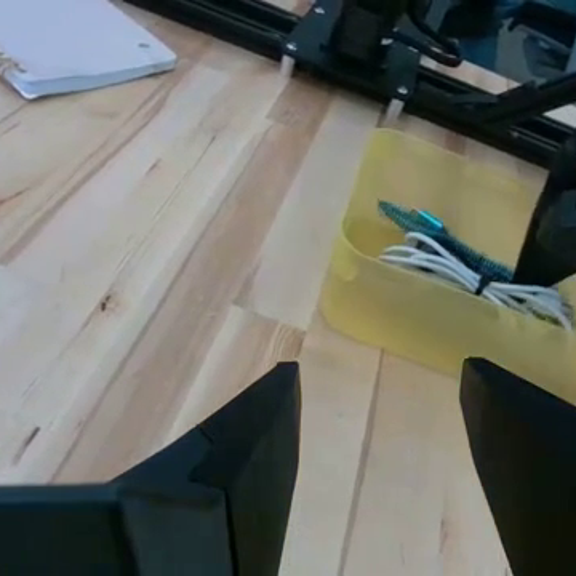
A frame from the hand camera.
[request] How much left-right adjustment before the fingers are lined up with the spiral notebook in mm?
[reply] For the fingers to line up with the spiral notebook, the hand should shift 212mm to the left.
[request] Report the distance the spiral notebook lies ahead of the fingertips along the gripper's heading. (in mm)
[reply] The axial distance from the jaws to the spiral notebook is 324mm.
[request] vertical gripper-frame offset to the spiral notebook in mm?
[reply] In end-effector coordinates, the vertical delta from the gripper's pointing axis to the spiral notebook is 97mm up.
